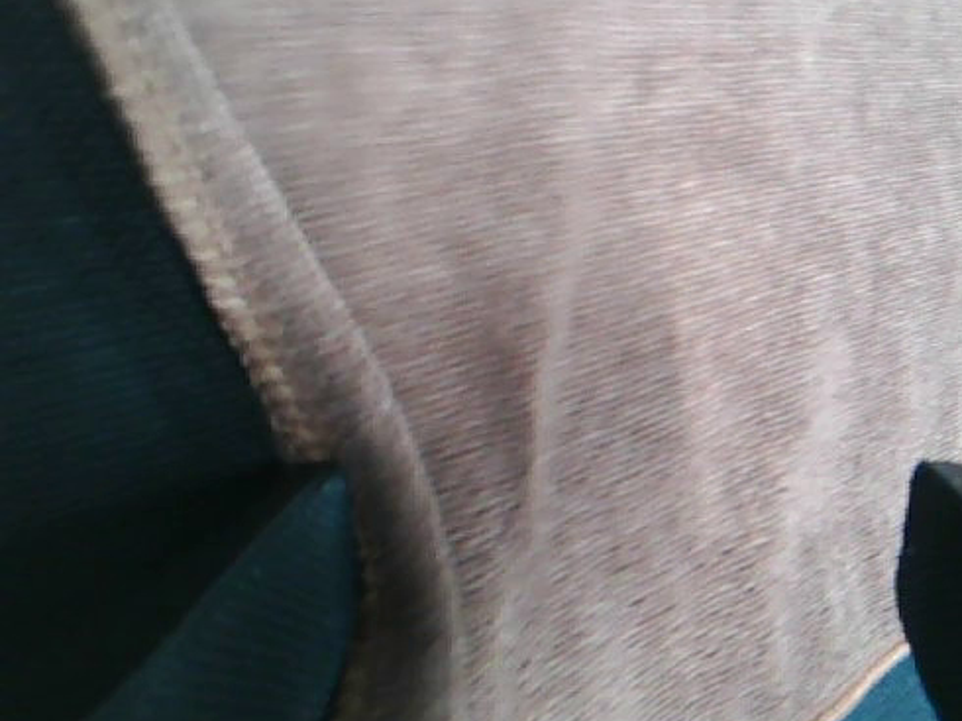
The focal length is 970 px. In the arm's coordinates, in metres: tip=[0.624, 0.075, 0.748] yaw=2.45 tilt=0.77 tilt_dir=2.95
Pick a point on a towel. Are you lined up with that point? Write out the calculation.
Towel: at (648, 205)
Where the gripper would land if it went straight down: (494, 490)
Gap right in the image ≈ 0.035 m
Gap up in the image ≈ 0.044 m
Image right, in the arm's axes = (cos(yaw), sin(yaw)) = (cos(2.45), sin(2.45)) = (-0.770, 0.638)
Image up, in the arm's axes = (-sin(yaw), cos(yaw)) = (-0.638, -0.770)
Move = gap right × image right + gap up × image up = 0.035 × (-0.770, 0.638) + 0.044 × (-0.638, -0.770) = (-0.055, -0.012) m
Goal = tip + move = (0.624, 0.075) + (-0.055, -0.012) = (0.569, 0.063) m
Length of the move = √((-0.055)² + (-0.012)²) = 0.056 m
Lined up (within 0.02 m)? 0.056 ≥ 0.02, so no
